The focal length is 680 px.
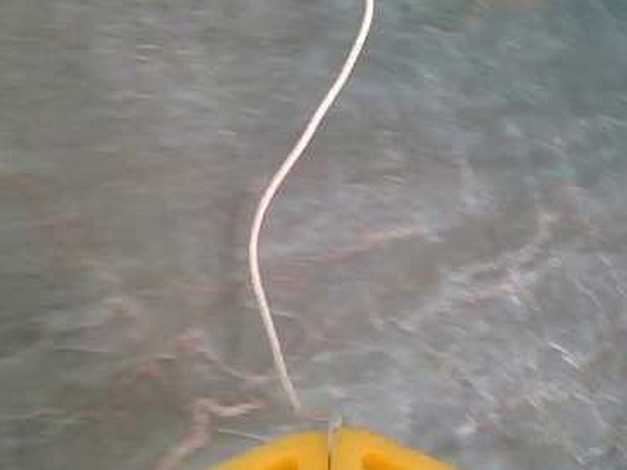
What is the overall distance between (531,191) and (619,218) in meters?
0.033

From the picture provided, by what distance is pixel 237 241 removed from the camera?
0.150 meters

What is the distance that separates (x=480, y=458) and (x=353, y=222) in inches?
2.66

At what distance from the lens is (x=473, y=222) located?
0.177 meters

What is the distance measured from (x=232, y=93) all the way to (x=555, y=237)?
9.8 centimetres

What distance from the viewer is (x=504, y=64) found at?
0.187 meters

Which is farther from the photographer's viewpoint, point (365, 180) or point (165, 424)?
point (365, 180)

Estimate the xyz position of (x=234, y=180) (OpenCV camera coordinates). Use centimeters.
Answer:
(-1.8, -1.2, 15.2)

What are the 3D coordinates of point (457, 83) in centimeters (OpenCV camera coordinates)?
(3.9, -4.1, 18.0)

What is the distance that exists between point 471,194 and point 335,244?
0.139 ft

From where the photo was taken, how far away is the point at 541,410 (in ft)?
0.586

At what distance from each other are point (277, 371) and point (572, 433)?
8.7 centimetres

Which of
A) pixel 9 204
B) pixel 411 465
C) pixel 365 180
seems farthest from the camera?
pixel 365 180

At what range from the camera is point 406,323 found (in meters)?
0.165

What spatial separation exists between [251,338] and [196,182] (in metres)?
0.036

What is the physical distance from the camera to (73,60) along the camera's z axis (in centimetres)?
14.0

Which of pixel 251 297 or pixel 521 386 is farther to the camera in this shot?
pixel 521 386

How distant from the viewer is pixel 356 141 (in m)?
0.166

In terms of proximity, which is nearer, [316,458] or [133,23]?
[316,458]

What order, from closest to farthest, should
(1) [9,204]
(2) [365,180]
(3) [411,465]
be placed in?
1. (3) [411,465]
2. (1) [9,204]
3. (2) [365,180]

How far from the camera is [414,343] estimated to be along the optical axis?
0.166 metres

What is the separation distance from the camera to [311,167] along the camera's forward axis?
0.160 meters

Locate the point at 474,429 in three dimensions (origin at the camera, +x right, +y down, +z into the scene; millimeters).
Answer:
(40, 49, 170)
